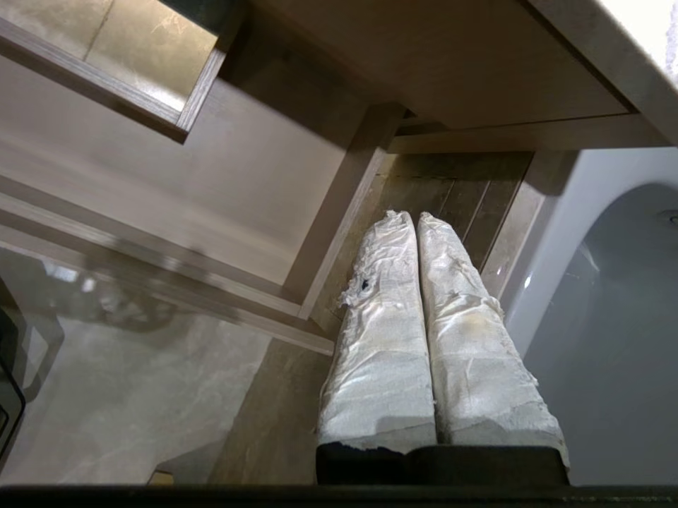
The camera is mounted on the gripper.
The straight-line distance between the surface at (371, 137) and the surface at (58, 476) is 922 mm.
Measured point to point, the surface at (546, 37) and the surface at (322, 219) are 489 mm apart.
When the surface at (58, 476) and the surface at (546, 37) are compared by distance to the camera, the closer is the surface at (546, 37).
